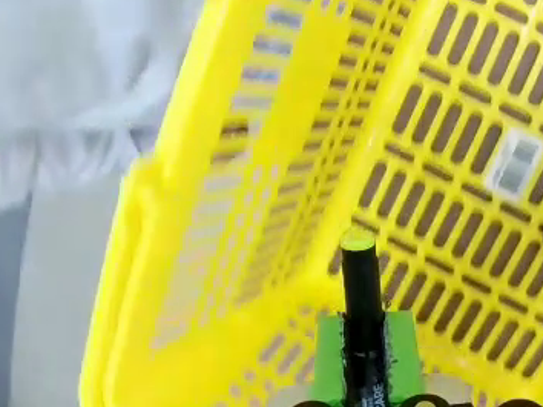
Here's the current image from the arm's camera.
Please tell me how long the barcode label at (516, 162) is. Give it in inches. Around 1.6 inches
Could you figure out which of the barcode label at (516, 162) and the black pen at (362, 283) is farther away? The barcode label
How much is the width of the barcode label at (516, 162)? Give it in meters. Around 0.025 meters
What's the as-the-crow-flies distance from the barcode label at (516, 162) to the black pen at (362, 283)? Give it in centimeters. Around 22.0 centimeters
